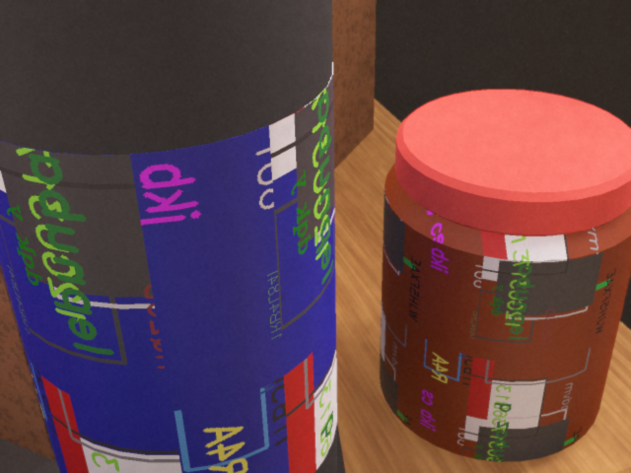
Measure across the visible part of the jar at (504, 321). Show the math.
Physical size: about 13.0 cm
Edges: (501, 461), (511, 90)
Size in pixels = sqrt((511 - 501)^2 + (461 - 90)^2) = 371 px
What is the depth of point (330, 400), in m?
0.238
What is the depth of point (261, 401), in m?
0.206
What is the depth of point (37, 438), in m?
0.294
